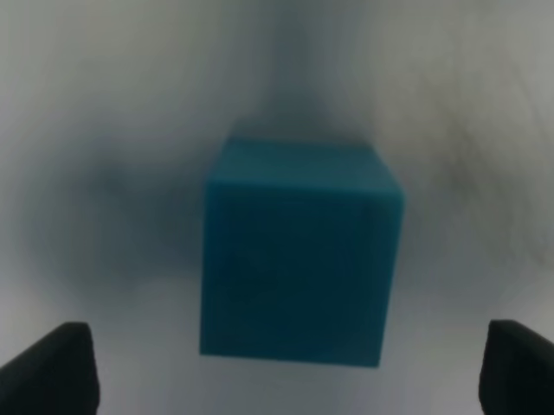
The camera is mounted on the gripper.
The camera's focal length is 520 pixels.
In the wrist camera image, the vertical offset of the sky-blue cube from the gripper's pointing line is 0.026 metres up.
